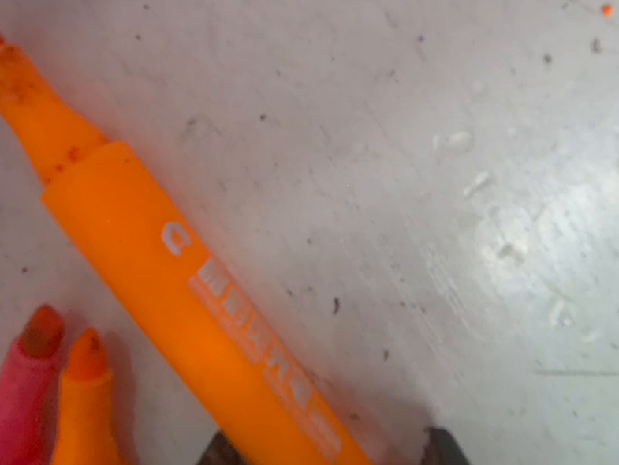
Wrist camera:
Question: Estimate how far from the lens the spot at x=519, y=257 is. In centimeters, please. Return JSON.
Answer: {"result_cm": 9.0}

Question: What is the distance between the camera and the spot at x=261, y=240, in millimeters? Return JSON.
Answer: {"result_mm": 92}

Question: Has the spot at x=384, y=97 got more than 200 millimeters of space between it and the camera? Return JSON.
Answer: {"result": false}

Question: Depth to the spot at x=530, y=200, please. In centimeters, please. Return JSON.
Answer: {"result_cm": 8.7}

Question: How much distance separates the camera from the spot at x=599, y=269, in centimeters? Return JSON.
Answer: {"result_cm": 9.0}

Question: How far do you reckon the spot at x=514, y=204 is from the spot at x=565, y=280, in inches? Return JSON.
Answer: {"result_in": 0.6}

